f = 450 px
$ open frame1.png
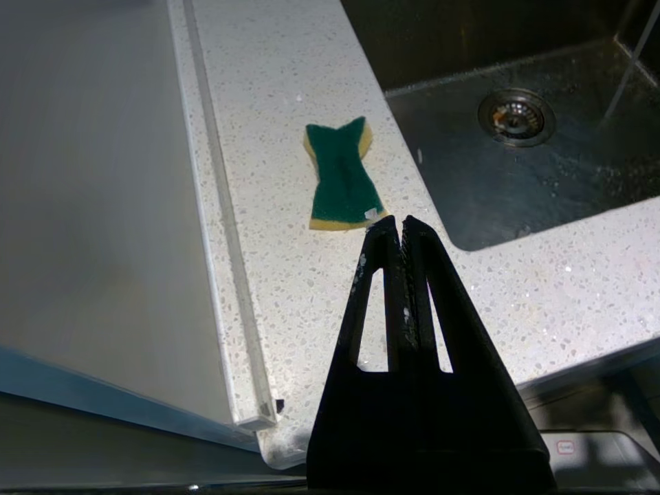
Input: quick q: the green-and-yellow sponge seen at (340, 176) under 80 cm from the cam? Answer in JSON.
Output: {"estimate": true}
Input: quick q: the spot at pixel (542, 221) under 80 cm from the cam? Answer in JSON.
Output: {"estimate": true}
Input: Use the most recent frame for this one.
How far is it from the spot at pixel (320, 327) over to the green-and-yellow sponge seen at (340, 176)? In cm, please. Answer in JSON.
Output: {"estimate_cm": 12.3}
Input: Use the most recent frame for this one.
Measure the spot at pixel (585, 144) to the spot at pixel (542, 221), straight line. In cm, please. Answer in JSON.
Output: {"estimate_cm": 15.8}
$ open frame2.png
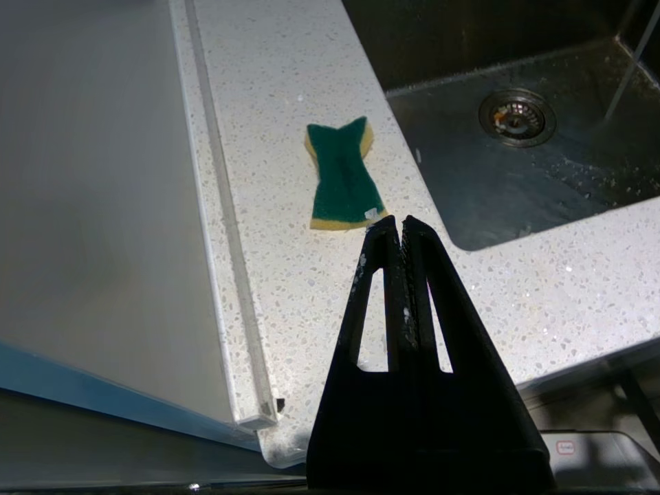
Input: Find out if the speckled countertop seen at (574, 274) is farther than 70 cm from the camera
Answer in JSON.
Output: {"estimate": false}
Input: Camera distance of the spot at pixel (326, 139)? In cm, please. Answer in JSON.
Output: {"estimate_cm": 38.3}
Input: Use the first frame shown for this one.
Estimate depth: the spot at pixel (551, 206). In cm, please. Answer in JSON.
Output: {"estimate_cm": 58.0}
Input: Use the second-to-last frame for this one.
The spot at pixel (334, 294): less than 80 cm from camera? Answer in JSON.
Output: {"estimate": true}
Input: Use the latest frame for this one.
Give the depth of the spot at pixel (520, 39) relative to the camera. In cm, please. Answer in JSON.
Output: {"estimate_cm": 66.2}
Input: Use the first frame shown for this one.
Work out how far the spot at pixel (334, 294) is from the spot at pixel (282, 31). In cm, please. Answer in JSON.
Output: {"estimate_cm": 30.2}
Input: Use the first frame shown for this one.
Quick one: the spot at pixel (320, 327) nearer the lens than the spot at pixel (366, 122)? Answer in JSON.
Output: {"estimate": true}
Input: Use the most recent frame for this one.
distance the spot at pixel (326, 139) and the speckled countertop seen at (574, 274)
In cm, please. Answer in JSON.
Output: {"estimate_cm": 22.5}
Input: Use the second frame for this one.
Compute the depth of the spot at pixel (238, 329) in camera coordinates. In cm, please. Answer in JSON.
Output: {"estimate_cm": 29.0}
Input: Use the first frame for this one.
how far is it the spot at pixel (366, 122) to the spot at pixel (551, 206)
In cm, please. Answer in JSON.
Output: {"estimate_cm": 33.2}
